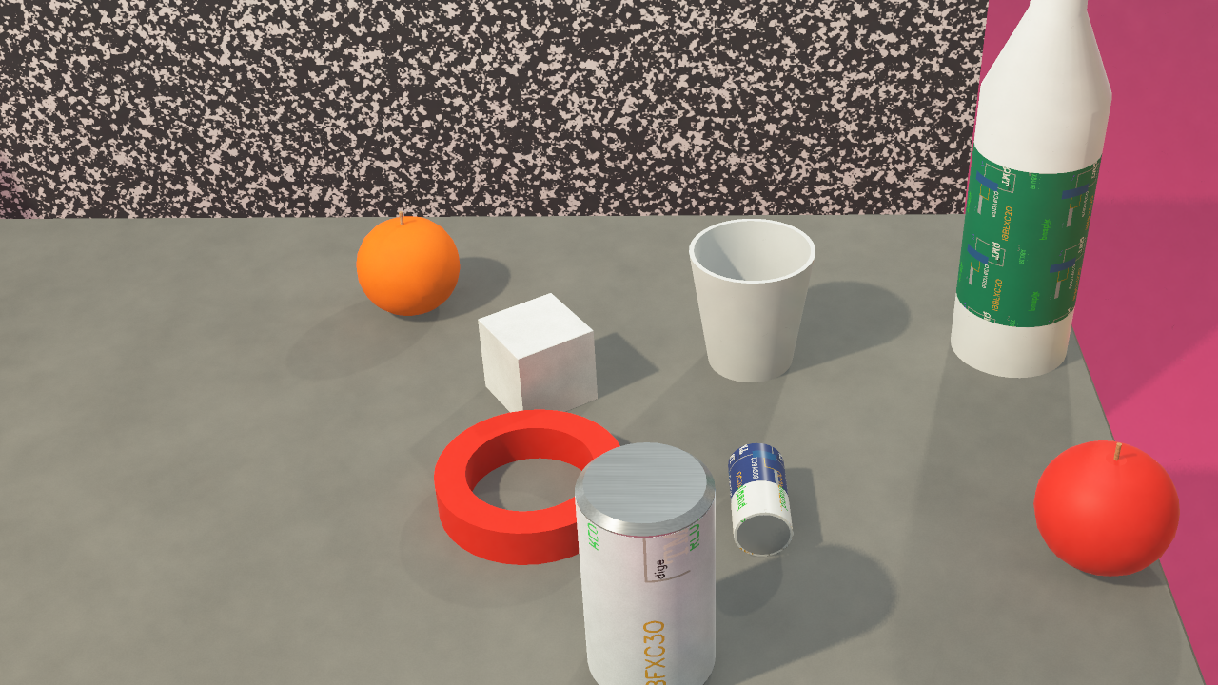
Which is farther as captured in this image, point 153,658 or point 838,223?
point 838,223

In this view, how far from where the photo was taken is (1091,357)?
6.684ft

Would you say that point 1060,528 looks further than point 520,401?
No

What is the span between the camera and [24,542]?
0.805 m

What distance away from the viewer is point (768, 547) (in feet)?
2.507

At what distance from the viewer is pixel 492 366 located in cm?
88.8

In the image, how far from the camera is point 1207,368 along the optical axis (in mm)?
2001

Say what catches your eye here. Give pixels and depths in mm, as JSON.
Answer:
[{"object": "battery", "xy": [759, 499], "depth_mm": 758}, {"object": "cube", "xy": [539, 357], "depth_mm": 851}]

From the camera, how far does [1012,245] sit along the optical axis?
84.2 cm

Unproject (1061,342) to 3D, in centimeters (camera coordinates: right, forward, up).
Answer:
(29.5, 89.1, 0.0)

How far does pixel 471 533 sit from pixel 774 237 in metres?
0.293

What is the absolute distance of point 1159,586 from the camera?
736 mm

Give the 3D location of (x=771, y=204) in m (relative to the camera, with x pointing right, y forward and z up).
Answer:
(0.170, 1.434, 0.145)

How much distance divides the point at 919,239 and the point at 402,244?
39.4 cm

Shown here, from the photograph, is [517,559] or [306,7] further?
[306,7]

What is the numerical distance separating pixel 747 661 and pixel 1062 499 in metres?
0.187

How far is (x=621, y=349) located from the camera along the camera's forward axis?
0.941m

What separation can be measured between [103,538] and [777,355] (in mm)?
431
